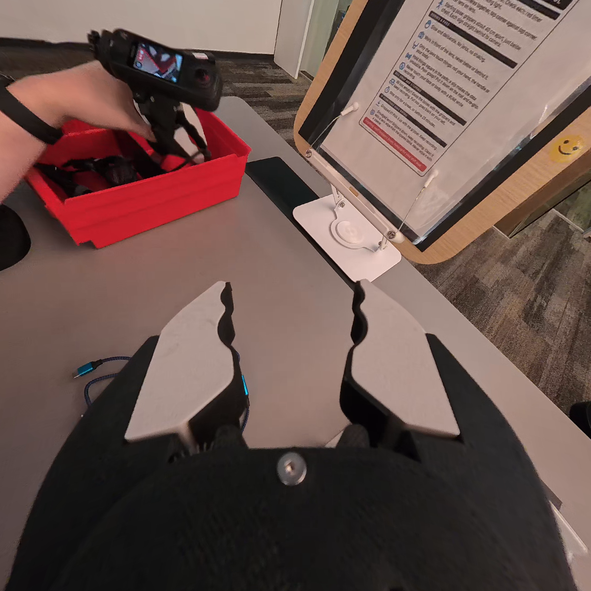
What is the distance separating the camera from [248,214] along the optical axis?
0.494m

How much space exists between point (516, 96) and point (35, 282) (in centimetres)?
61.1

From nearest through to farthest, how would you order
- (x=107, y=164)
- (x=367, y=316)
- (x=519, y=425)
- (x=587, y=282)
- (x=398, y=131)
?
(x=367, y=316), (x=398, y=131), (x=107, y=164), (x=519, y=425), (x=587, y=282)

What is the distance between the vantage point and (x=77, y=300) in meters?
0.330

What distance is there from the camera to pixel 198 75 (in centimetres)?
27.4

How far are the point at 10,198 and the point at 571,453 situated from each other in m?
0.984

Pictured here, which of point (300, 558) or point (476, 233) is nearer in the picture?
point (300, 558)

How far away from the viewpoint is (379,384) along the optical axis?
0.072m

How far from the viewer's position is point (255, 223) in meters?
0.488

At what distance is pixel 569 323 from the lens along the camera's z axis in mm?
1812

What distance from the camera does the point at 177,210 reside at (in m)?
0.417

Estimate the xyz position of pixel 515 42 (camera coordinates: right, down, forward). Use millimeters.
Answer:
(223, -257, 252)

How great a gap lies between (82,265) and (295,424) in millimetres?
373

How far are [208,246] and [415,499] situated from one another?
439 millimetres

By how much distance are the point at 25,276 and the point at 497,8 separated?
0.628m

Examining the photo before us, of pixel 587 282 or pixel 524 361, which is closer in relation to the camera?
pixel 524 361

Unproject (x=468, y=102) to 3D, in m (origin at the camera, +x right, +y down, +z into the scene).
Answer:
(0.199, -0.222, 0.286)

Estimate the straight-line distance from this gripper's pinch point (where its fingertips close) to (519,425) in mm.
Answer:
517

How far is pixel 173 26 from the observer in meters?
2.163

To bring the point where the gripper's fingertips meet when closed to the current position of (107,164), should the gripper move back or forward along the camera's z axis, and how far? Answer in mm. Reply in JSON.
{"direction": "forward", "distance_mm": 246}

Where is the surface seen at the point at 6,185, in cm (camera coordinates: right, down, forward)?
(-34.1, -13.0, 29.3)

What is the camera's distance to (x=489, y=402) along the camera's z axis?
0.067m

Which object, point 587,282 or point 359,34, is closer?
point 359,34

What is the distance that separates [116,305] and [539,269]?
9.522 feet

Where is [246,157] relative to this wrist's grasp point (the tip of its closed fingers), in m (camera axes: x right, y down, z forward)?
(-0.084, -0.235, 0.287)

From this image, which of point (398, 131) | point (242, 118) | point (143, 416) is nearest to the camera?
point (143, 416)

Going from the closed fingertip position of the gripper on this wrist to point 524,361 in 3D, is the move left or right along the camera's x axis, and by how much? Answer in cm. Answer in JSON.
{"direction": "right", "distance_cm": 138.2}
